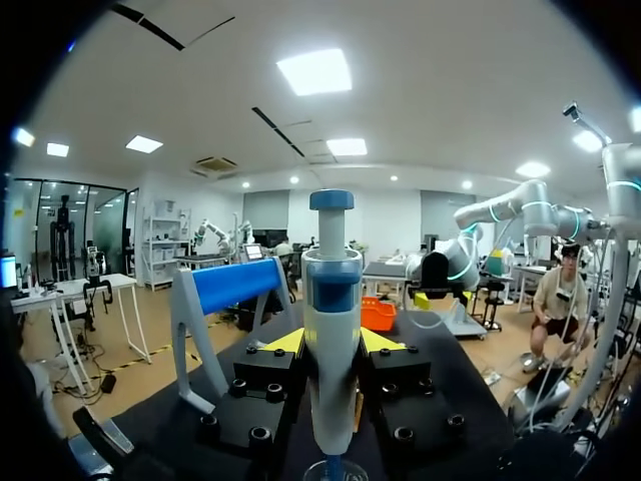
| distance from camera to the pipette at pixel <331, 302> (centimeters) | 7.8 |
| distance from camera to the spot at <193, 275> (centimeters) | 26.0 |
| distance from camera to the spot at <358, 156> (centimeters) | 367.1 |
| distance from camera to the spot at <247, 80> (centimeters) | 144.5 |
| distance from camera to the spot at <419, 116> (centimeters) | 208.6 |
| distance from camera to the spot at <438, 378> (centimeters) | 40.2 |
